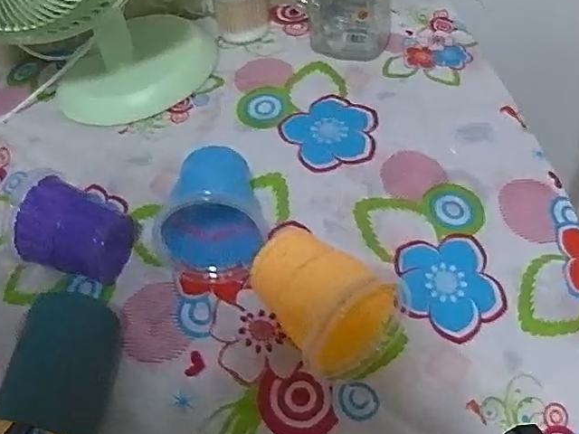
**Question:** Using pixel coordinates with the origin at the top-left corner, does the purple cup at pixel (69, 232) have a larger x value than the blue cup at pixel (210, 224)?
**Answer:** No.

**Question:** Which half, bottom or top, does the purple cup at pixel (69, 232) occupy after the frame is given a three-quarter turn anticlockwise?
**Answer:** Top.

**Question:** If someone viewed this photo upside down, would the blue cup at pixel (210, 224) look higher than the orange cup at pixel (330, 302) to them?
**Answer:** No.

